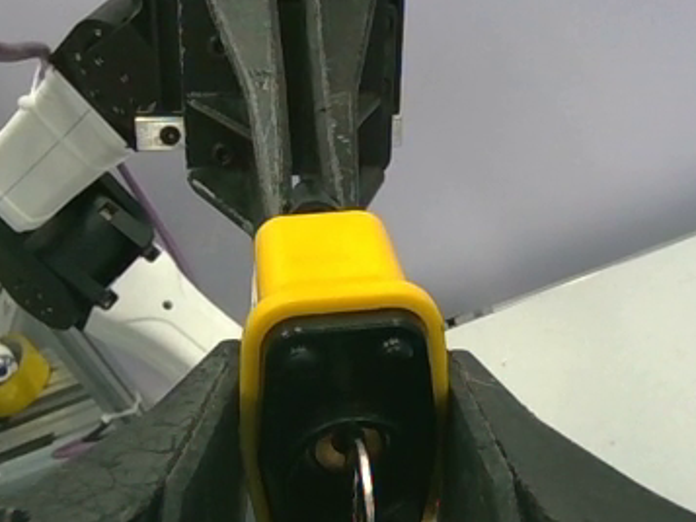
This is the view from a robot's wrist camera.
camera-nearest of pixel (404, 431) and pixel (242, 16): pixel (404, 431)
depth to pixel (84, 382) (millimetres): 866
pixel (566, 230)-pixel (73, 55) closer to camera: pixel (73, 55)
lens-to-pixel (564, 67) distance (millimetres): 763
